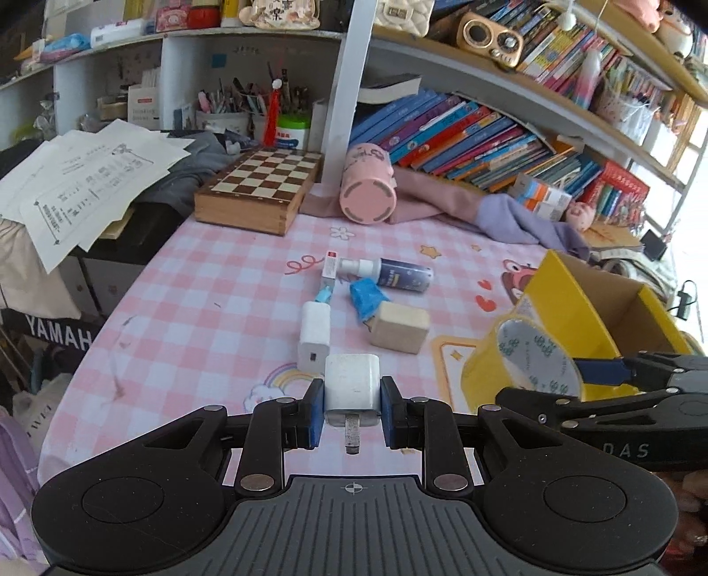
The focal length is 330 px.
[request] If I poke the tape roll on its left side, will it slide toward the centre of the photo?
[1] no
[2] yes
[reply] 1
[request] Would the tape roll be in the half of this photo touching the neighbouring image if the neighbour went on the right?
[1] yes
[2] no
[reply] 1
